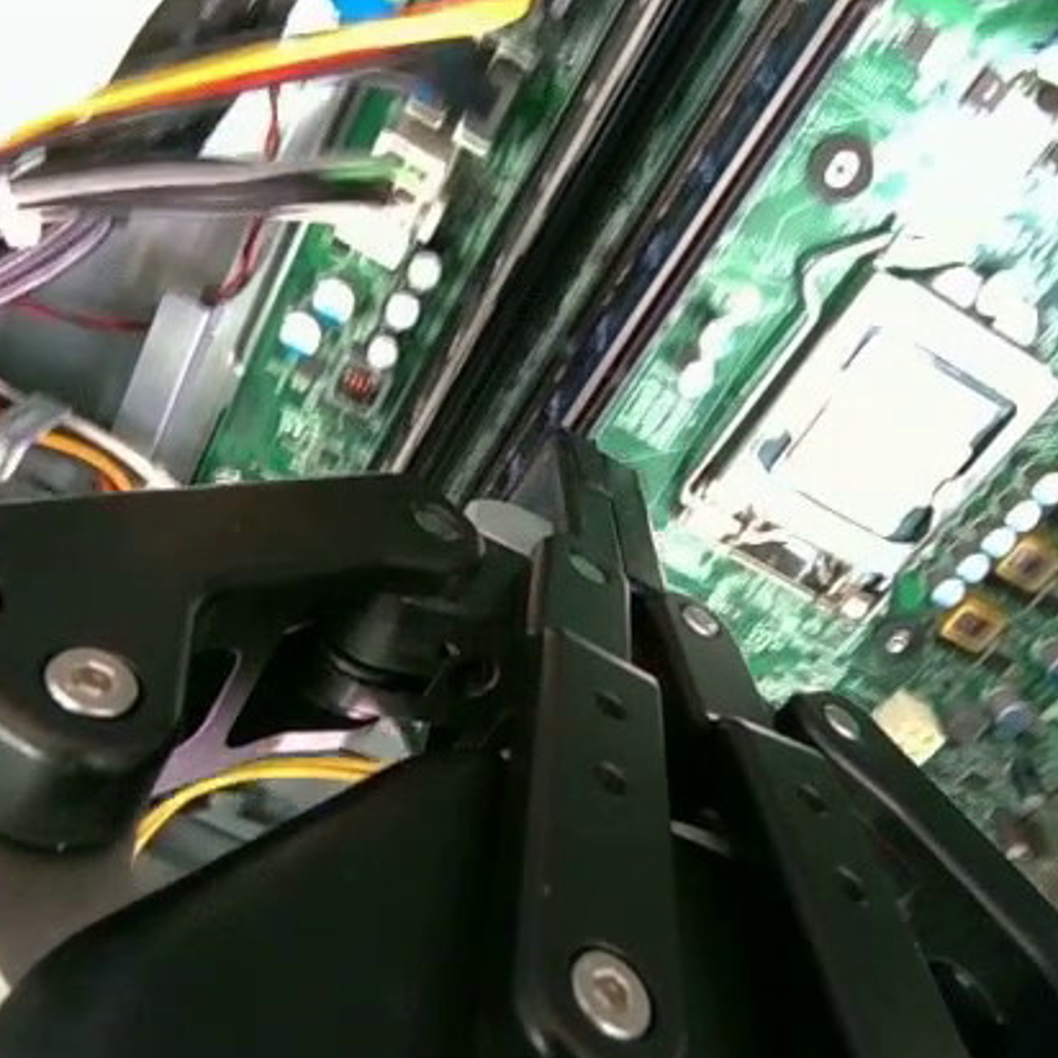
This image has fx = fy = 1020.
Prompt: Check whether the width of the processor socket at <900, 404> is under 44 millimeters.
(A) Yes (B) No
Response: (B) No

